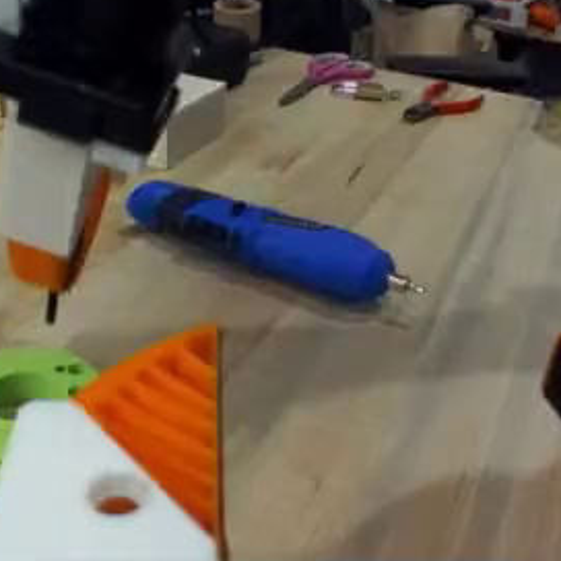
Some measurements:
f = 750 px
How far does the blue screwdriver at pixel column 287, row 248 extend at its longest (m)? 0.226 m
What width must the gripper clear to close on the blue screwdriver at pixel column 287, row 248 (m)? 0.043 m
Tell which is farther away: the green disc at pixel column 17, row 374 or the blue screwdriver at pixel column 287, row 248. the blue screwdriver
